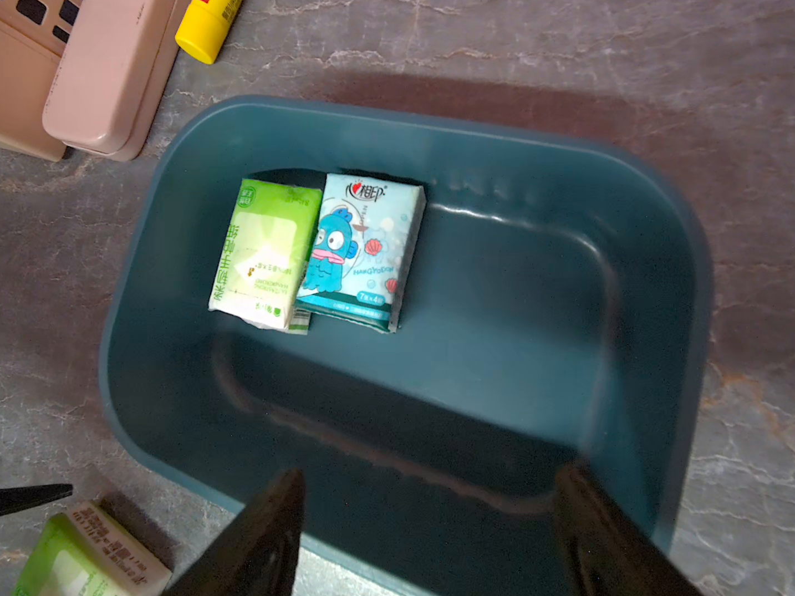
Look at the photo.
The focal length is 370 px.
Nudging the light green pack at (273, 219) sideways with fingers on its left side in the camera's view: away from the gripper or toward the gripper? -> toward the gripper
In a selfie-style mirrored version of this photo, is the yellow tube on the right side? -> yes
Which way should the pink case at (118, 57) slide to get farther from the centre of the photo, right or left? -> left
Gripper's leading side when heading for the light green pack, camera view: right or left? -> left
